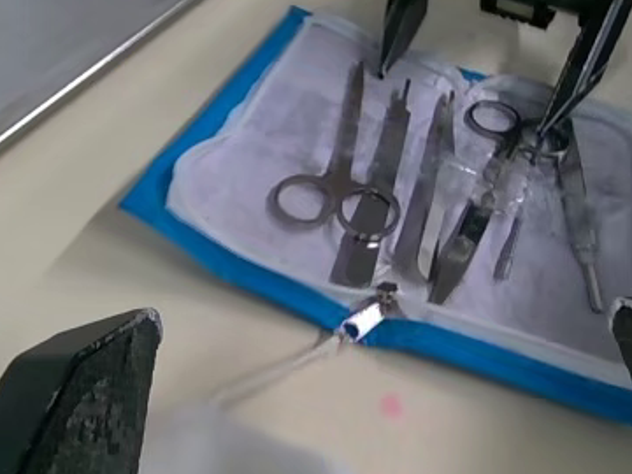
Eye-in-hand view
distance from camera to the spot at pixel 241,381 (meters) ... 0.200
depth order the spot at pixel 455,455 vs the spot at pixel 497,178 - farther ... spot at pixel 497,178
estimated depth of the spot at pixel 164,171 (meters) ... 0.240
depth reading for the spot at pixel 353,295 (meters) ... 0.221
